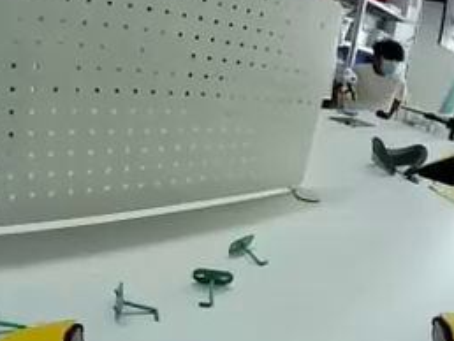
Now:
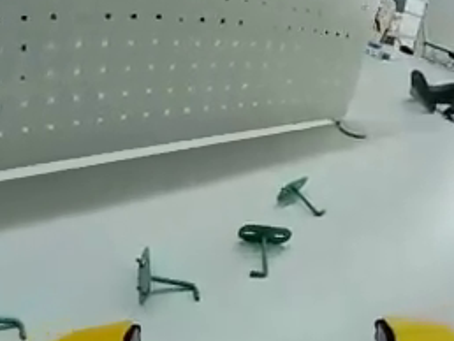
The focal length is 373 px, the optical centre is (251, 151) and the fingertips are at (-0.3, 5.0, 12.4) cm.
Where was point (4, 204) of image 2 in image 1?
[9, 250]
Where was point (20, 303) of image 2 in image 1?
[27, 315]
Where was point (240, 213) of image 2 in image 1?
[196, 262]
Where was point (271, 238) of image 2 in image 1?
[218, 280]
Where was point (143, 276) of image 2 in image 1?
[118, 301]
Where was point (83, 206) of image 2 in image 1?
[71, 255]
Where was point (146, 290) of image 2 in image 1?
[120, 312]
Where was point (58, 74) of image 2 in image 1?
[52, 154]
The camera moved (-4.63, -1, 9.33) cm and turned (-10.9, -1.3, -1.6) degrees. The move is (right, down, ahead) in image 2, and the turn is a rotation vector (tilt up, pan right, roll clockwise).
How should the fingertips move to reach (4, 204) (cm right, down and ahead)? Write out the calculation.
Same point in image 1: (9, 250)
Lens distortion: too large to triangulate
Estimated depth ≈ 27.4 cm
Right of the camera ≈ -21.8 cm
Down from the camera ≈ 4.7 cm
From the fingertips = (right, down, depth) - fingertips = (-21.8, 4.7, 27.4) - (-0.3, 5.0, 12.4) = (-21.5, -0.3, 15.0) cm
Would the fingertips close on that exact spot? no
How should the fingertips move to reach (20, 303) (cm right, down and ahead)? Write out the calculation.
Same point in image 1: (27, 315)
Lens distortion: too large to triangulate
Estimated depth ≈ 19.9 cm
Right of the camera ≈ -15.5 cm
Down from the camera ≈ 10.1 cm
From the fingertips = (right, down, depth) - fingertips = (-15.5, 10.1, 19.9) - (-0.3, 5.0, 12.4) = (-15.2, 5.1, 7.5) cm
Would the fingertips close on that exact spot? no
